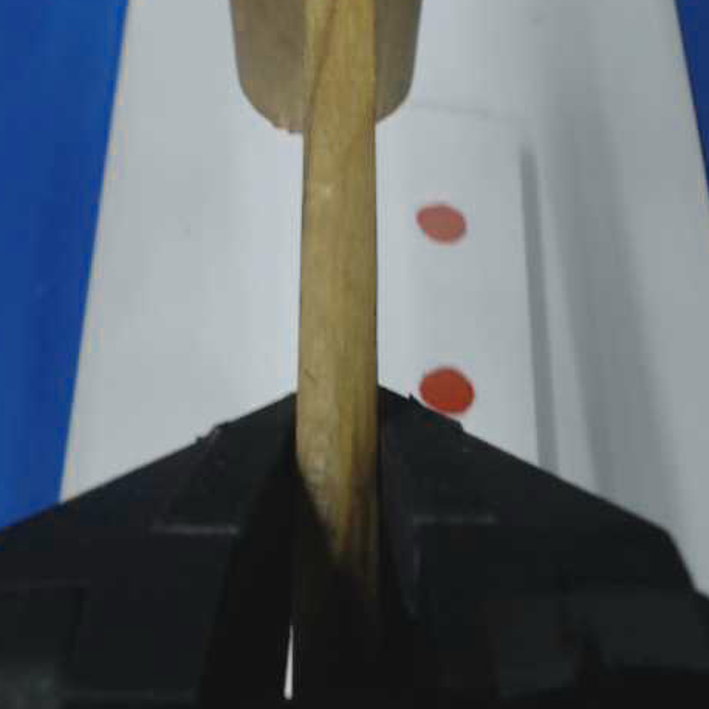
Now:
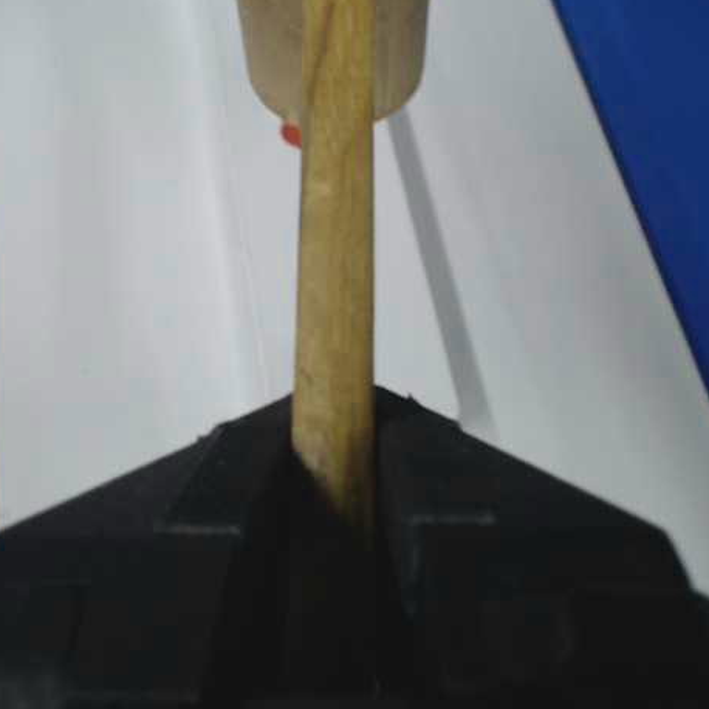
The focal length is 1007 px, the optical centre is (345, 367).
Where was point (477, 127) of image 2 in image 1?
[624, 410]
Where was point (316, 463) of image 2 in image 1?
moved
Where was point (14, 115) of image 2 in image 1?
[130, 286]
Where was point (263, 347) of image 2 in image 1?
hidden
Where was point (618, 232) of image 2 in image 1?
out of view
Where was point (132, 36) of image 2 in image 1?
[274, 215]
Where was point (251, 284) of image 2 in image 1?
hidden
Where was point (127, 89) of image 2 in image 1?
[258, 280]
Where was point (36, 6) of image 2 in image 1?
[176, 155]
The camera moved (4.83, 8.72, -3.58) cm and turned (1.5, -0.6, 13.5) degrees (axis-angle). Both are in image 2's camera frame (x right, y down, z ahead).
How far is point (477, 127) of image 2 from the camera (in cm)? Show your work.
In image 1: (624, 410)
Lens distortion: small
With the camera's turn undone = (624, 410) rotated by (-1.5, 0.6, -13.5) degrees = (641, 369)
Disparity in y = 369 - 127 = 242 px
Pixels from centre = 369 - 367 = 2 px
Depth = (focal length · move down - pixels from centre · move ahead) / disparity = (1007 · 8.72 - 2 · (-3.58)) / 242 = (8781.04 - (-7.16)) / 242 = 8788.2 / 242 = 36.3 cm
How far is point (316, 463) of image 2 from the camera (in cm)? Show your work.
In image 1: it moved, so can't triangulate
Estimated depth ≈ 12.3 cm
